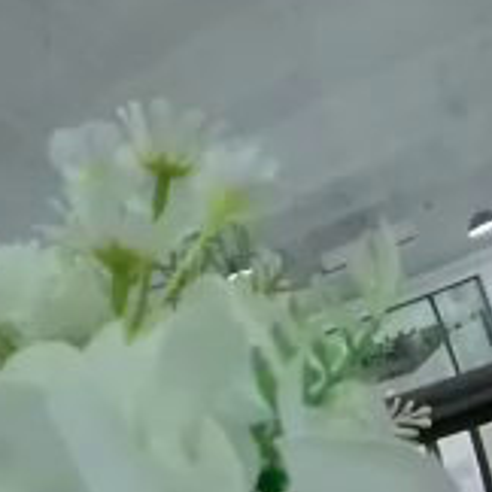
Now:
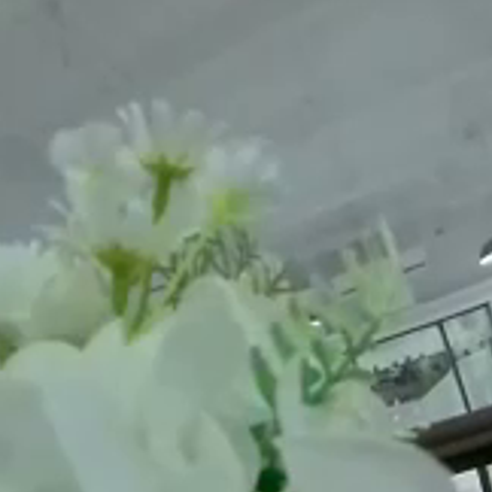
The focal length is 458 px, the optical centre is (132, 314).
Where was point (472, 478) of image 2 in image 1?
[465, 444]
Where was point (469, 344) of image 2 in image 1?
[460, 317]
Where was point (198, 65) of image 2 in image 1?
[181, 45]
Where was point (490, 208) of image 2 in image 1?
[478, 180]
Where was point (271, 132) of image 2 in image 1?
[257, 110]
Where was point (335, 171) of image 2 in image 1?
[322, 148]
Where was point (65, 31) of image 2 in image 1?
[45, 16]
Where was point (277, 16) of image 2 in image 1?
out of view
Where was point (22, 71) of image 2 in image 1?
[4, 57]
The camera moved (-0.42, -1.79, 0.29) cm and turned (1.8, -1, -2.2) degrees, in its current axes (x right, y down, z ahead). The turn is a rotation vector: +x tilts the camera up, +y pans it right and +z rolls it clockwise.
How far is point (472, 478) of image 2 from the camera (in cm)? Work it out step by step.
Same point in image 1: (465, 444)
Lens distortion: too large to triangulate
Depth by eye: about 608.5 cm
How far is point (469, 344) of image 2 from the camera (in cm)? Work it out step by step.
Same point in image 1: (460, 317)
Lens distortion: too large to triangulate
Depth by eye: about 539.5 cm
